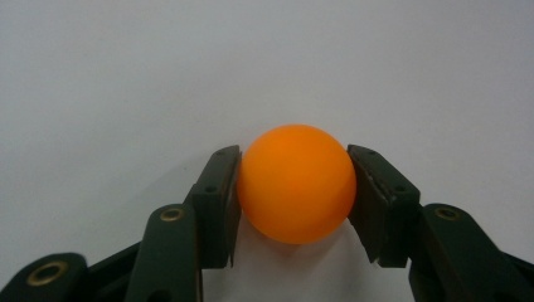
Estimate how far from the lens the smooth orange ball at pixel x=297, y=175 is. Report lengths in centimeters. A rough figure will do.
7cm.

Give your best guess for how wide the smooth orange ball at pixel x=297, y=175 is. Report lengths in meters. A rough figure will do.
0.03m.

